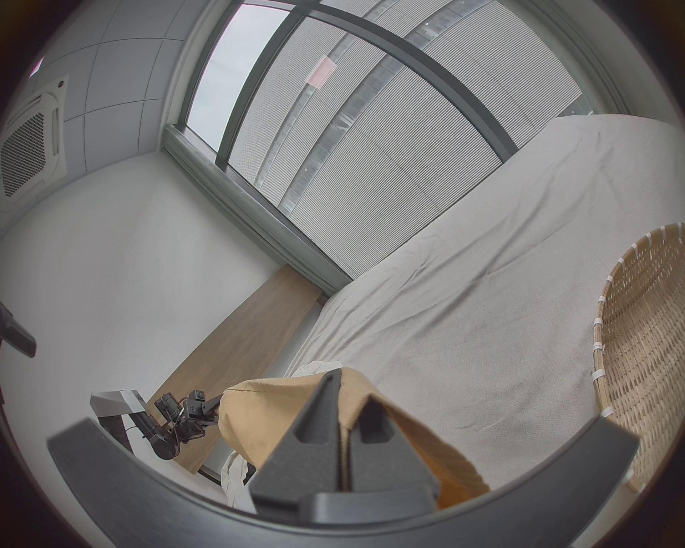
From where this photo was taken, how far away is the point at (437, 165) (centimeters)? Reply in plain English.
The camera sees the point at (437, 165) at a depth of 89.3 centimeters.

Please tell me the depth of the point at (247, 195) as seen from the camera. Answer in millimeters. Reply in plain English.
The depth of the point at (247, 195) is 1311 millimeters.

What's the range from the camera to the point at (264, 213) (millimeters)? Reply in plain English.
The point at (264, 213) sits 1332 millimeters from the camera.

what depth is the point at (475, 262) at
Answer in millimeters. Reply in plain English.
The estimated depth of the point at (475, 262) from the camera is 426 millimeters.

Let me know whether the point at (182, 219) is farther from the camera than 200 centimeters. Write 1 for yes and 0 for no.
0

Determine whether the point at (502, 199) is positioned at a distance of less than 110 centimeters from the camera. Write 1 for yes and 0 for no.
1

